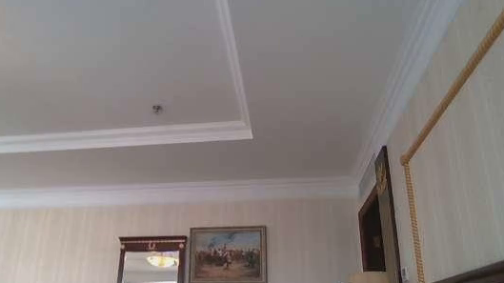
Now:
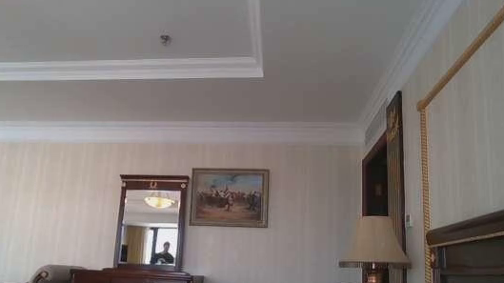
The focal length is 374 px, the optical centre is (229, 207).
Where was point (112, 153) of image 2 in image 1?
[112, 216]
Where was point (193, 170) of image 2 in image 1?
[191, 229]
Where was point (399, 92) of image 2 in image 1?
[384, 147]
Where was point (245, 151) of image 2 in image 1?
[241, 209]
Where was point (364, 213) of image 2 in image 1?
[364, 267]
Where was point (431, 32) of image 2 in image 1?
[405, 92]
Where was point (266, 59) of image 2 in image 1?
[254, 122]
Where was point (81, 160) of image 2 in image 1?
[81, 224]
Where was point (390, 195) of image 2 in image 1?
[385, 248]
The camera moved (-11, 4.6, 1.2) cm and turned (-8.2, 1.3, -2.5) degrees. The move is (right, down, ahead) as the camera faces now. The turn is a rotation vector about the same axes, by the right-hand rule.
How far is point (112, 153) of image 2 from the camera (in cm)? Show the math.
Same point in image 1: (112, 216)
Lens distortion: small
With the camera's turn undone = (112, 216) rotated by (8.2, -1.3, 2.5) degrees = (103, 157)
Parallax in x = 103 - 112 = -9 px, too small to triangulate
Depth ~ 404.6 cm
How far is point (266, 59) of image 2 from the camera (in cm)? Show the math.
Same point in image 1: (254, 122)
Lens distortion: small
With the camera's turn undone = (254, 122) rotated by (8.2, -1.3, 2.5) degrees = (251, 65)
Parallax in x = 251 - 266 = -15 px
Pixels from centre = 251 - 229 = 22 px
Depth = (focal length * move right - pixels from centre * move ahead) / parallax = (374 * (-11) - 22 * 1.2) / (-15) = (-4114 - 26.4) / (-15) = -4140.4 / (-15) = 276.0 cm
